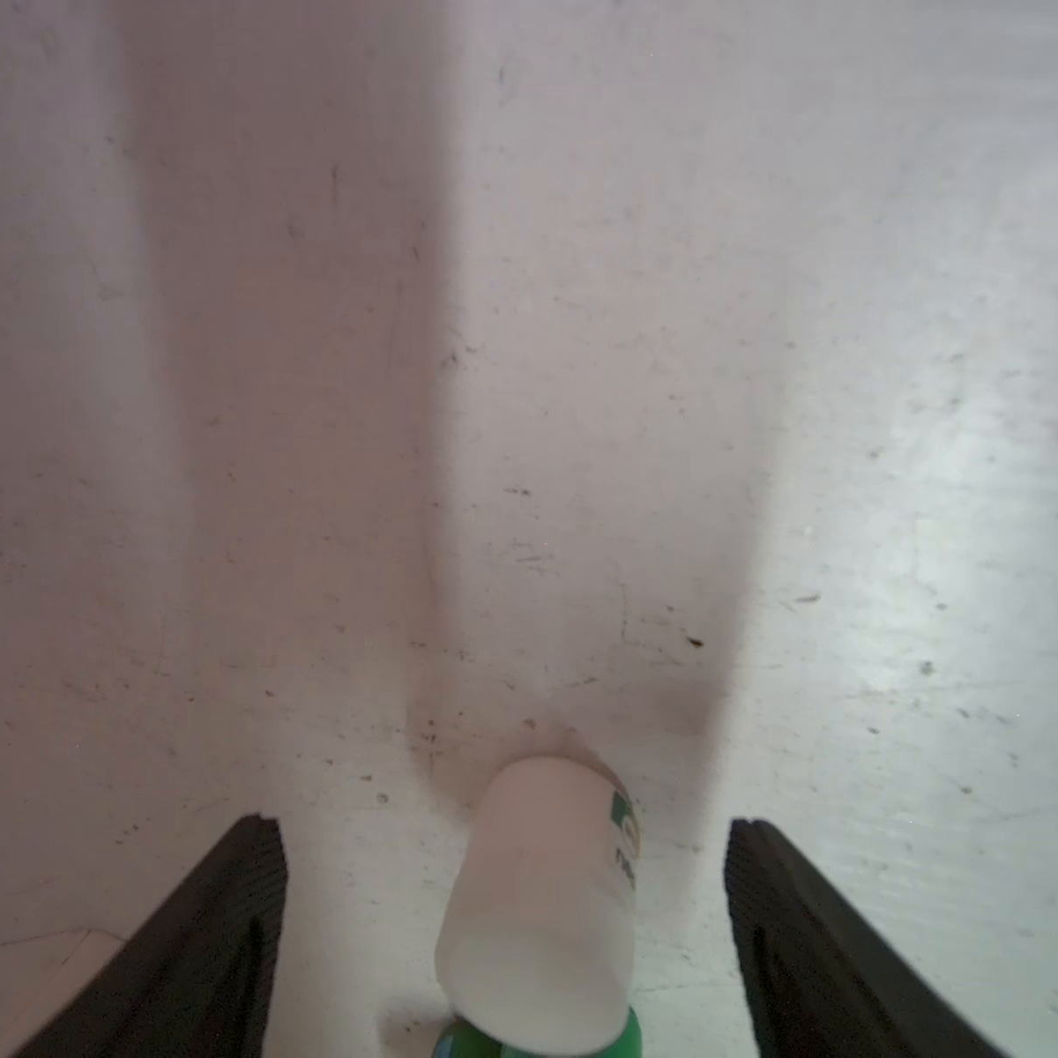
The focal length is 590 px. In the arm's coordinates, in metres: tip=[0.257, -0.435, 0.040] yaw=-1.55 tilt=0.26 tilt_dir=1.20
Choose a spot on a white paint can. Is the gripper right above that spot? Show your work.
White paint can: pixel (540, 917)
Spot straight below the gripper: (526, 840)
Offset right in the image: about 0.004 m
Offset up in the image: about -0.004 m
Image right, in the arm's axes = (cos(yaw), sin(yaw)) = (cos(-1.55), sin(-1.55)) = (0.021, -1.000)
Image up, in the arm's axes = (-sin(yaw), cos(yaw)) = (1.000, 0.021)
Move = offset right * image right + offset up * image up = 0.004 * (0.021, -1.000) + (-0.004) * (1.000, 0.021) = (-0.004, -0.004) m
Target = tip + move = (0.257, -0.435) + (-0.004, -0.004) = (0.253, -0.439) m
Distance to move = sqrt((-0.004)^2 + (-0.004)^2) = 0.006 m
Lined up (within 0.02 m)? 0.006 < 0.02, so yes
